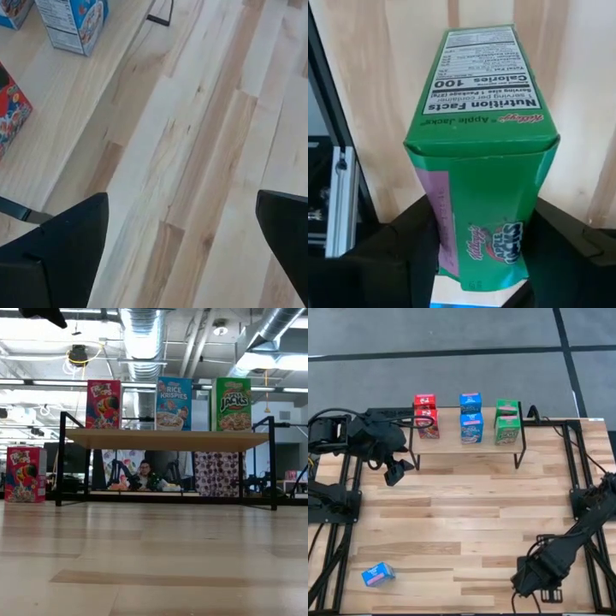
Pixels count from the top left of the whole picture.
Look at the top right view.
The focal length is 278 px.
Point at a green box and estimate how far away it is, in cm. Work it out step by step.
Pixel: (480, 162)
Edge pixels: (417, 175), (559, 137)
Apparent size = sqrt((559 - 417)**2 + (175 - 137)**2) = 147 px
Real size ~ 3.6 cm
Depth = focal length * real size / apparent size = 278 * 3.6 / 147 = 6.8 cm
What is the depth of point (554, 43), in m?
0.20
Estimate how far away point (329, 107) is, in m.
0.23
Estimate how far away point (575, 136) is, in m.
0.24
